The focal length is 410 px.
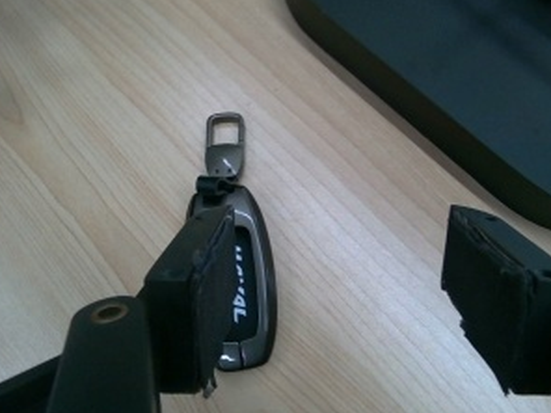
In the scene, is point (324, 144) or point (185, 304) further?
point (324, 144)

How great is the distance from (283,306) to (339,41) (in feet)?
0.504

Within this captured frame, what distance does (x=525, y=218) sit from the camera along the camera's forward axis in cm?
21.1

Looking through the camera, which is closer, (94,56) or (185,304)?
(185,304)

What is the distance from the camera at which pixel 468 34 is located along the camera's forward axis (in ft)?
0.827

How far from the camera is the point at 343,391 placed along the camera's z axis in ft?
0.619

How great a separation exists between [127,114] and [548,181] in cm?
24.5

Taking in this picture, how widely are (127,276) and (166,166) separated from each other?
2.48 inches

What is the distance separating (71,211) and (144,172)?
0.141 feet

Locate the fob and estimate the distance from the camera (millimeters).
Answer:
[257,276], 192 millimeters

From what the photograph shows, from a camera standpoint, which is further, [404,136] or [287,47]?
[287,47]

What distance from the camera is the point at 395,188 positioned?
22.1 cm

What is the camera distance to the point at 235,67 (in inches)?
9.93

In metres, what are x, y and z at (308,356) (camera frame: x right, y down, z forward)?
(0.016, 0.073, 0.195)

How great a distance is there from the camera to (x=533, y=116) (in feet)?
0.757

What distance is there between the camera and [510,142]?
0.226 m

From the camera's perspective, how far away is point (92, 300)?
0.209 meters

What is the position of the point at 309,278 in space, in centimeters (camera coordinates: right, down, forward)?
(1.8, 3.7, 20.7)
